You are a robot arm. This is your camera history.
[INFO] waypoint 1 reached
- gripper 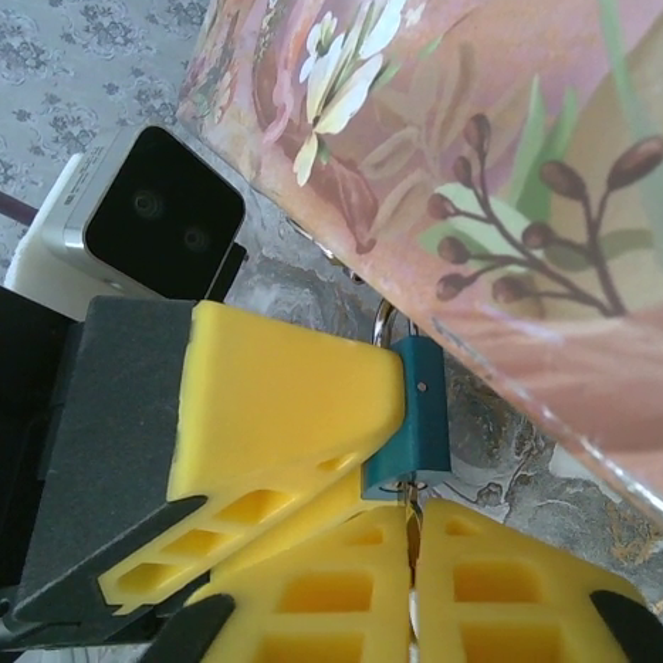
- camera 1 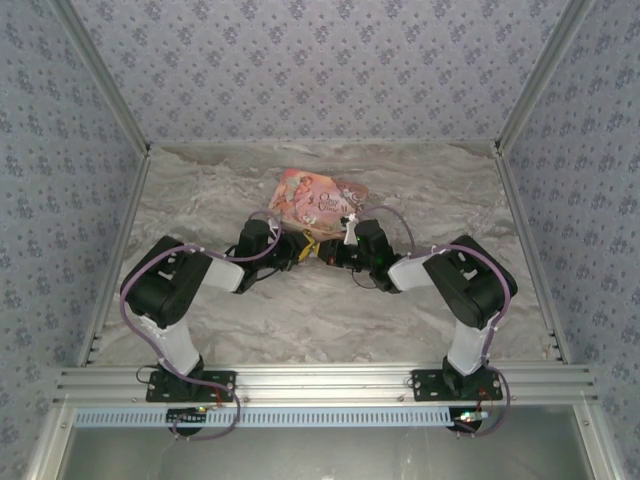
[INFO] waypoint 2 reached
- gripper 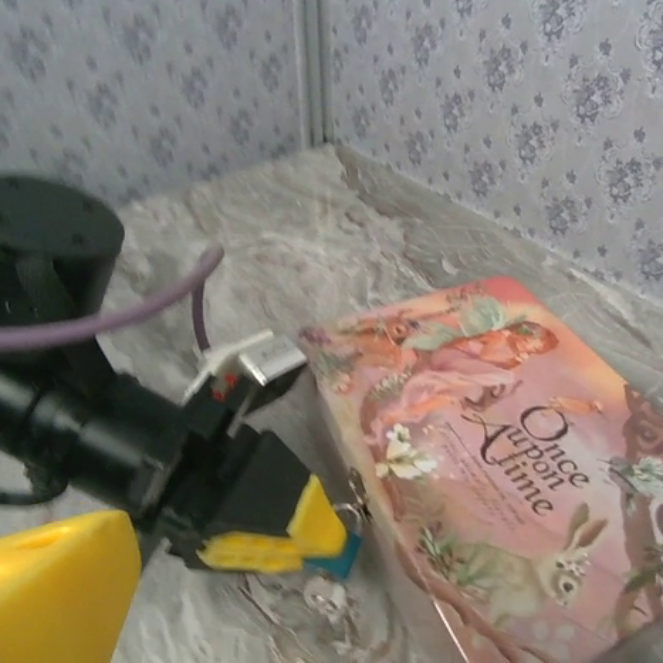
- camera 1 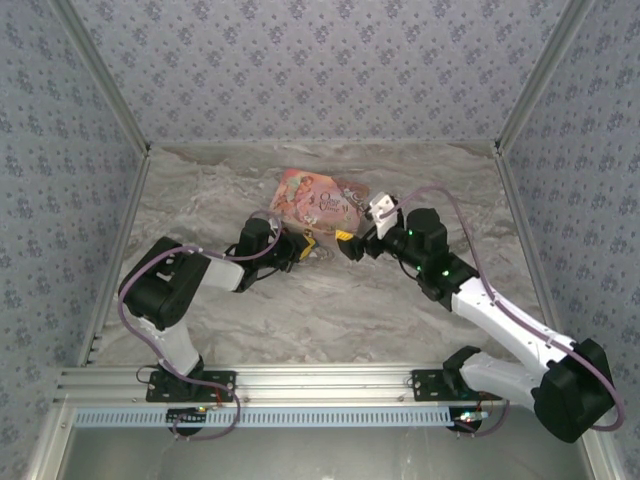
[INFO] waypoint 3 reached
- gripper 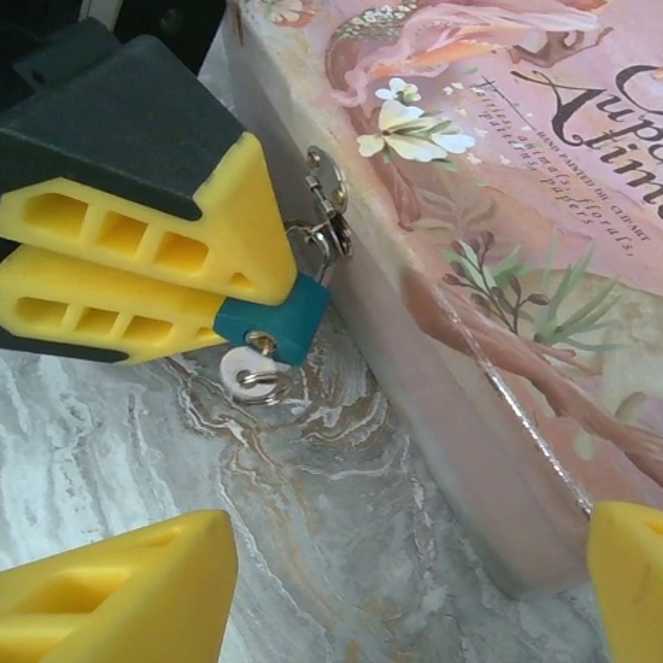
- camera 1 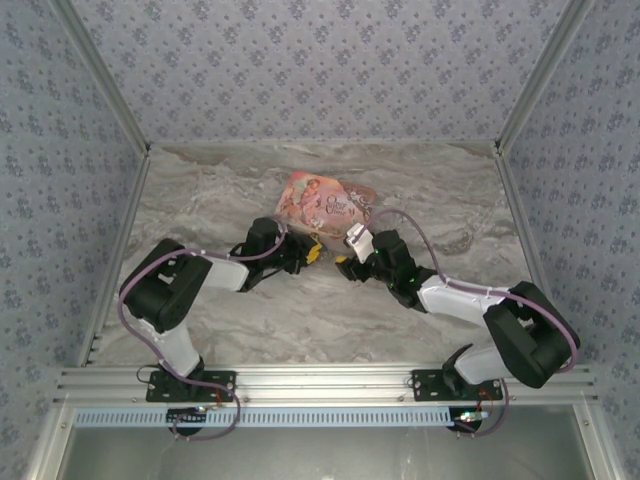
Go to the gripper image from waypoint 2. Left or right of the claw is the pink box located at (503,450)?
right
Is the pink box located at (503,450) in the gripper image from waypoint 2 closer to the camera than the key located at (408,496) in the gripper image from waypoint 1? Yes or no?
No.
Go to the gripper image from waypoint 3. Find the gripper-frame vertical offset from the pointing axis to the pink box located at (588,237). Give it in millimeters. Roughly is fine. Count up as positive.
+31
